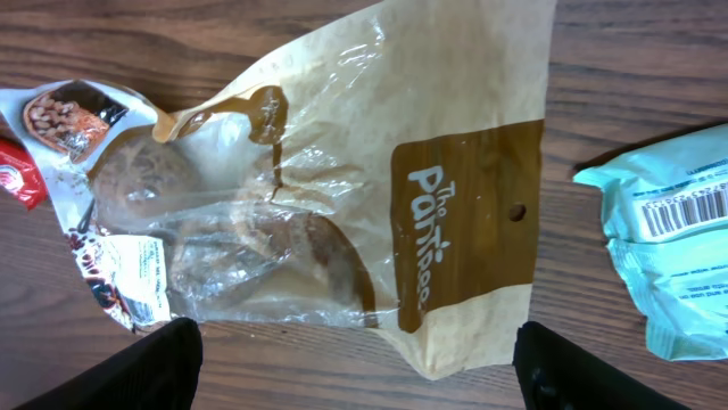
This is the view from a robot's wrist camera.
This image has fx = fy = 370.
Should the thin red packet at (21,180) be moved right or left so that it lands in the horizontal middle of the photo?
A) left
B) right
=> B
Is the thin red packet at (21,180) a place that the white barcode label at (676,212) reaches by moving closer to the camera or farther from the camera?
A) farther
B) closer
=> A
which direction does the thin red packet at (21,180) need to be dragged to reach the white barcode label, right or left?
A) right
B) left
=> A
